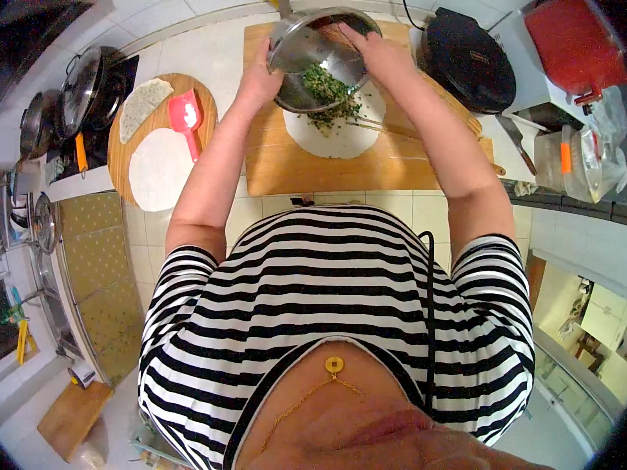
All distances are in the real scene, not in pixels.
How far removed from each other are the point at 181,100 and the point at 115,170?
0.327 meters

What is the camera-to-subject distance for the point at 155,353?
166 mm

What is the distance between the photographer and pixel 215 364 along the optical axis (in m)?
0.164

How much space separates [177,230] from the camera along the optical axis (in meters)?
0.310

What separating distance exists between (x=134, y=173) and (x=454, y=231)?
826 mm

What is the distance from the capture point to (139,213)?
4.375 ft

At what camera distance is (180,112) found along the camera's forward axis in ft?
1.816

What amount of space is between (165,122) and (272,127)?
33.6cm

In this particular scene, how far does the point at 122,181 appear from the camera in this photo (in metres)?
0.586

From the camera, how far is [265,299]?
0.685ft

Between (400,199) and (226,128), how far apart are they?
1.241 meters

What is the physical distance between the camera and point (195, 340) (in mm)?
179

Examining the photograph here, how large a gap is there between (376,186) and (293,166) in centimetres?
21.9

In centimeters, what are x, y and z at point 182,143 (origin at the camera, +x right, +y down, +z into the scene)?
(-36.5, -25.4, 56.8)

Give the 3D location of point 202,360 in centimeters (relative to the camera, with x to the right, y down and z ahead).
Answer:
(-9.1, 10.5, 16.5)

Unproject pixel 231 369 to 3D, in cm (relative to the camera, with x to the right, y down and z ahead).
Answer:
(-6.3, 10.7, 16.2)

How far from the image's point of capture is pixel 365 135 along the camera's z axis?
56.9 cm

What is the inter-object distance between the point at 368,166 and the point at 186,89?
57.6 cm
